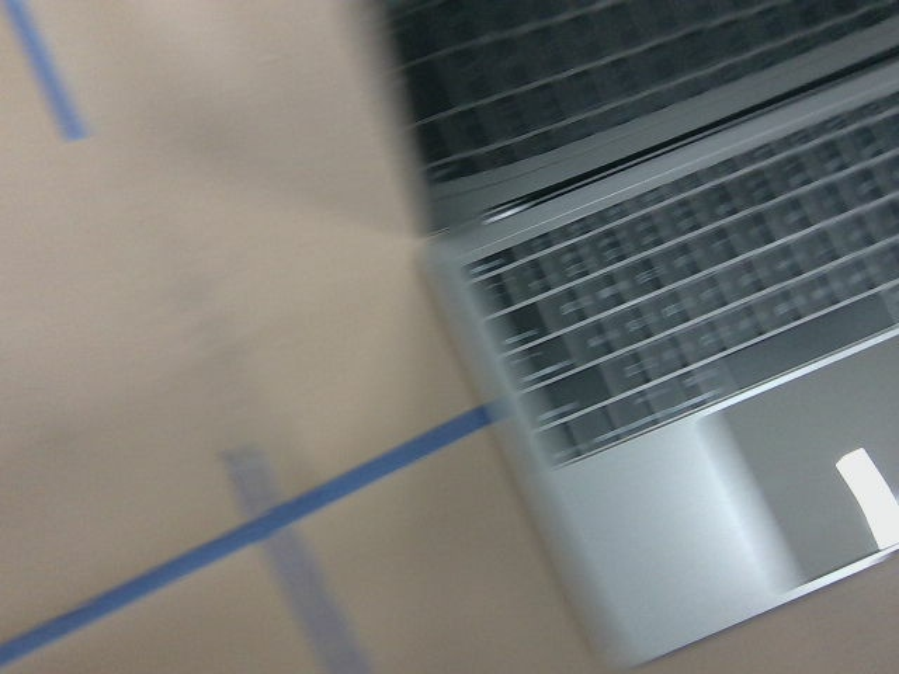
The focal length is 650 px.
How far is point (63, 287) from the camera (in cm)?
31.5
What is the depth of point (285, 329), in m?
0.312
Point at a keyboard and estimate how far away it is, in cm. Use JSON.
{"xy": [738, 273], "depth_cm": 31.1}
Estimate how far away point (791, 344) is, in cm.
30.8
